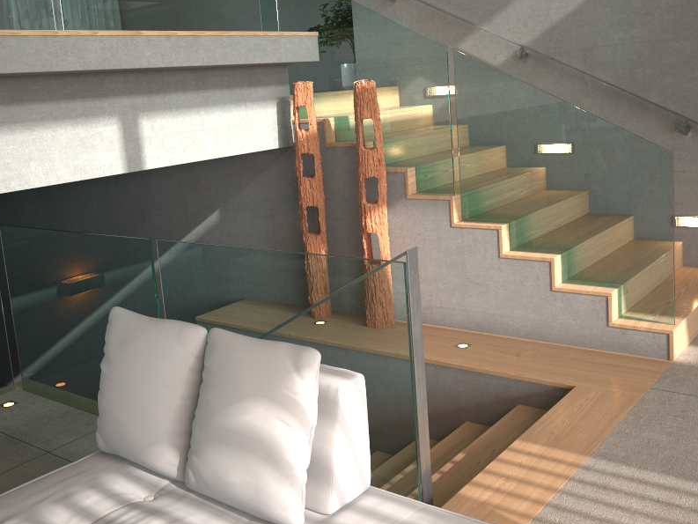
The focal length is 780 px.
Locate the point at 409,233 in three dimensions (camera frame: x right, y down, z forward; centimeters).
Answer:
(40, -19, 511)

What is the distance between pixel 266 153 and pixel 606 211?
251 cm

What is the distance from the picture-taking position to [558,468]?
323 centimetres

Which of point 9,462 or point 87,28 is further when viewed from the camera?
point 87,28

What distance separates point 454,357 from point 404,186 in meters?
1.18

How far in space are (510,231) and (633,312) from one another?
0.84 m

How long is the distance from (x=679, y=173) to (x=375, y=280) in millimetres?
3454

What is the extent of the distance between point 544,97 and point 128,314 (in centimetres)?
281

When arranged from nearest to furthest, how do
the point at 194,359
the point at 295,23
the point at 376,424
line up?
the point at 194,359, the point at 376,424, the point at 295,23

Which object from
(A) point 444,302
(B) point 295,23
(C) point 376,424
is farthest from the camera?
(B) point 295,23

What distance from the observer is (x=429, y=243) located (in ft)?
16.5

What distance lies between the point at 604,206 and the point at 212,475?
291cm

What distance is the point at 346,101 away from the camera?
528 cm

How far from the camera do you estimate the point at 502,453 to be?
338 centimetres

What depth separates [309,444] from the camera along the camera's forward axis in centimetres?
221

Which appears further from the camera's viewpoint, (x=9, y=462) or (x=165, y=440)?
(x=9, y=462)

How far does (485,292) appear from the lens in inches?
192

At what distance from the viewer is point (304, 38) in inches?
201

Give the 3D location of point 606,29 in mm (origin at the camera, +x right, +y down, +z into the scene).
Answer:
(1805, -1632, 5433)

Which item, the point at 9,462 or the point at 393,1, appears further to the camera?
the point at 393,1

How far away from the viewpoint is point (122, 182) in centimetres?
686

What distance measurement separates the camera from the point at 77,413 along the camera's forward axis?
4130 millimetres

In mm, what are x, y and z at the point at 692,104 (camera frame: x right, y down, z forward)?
(2293, -1055, 5219)
